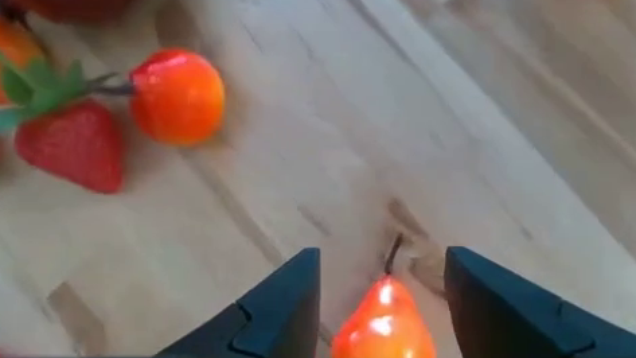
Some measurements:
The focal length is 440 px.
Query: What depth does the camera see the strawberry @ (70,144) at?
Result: about 147 millimetres
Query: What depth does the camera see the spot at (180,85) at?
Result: about 141 millimetres
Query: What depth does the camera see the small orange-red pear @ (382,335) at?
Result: about 123 millimetres
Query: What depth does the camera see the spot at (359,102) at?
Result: about 148 millimetres
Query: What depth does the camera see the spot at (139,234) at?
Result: about 167 millimetres
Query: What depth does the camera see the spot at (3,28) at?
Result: about 158 millimetres
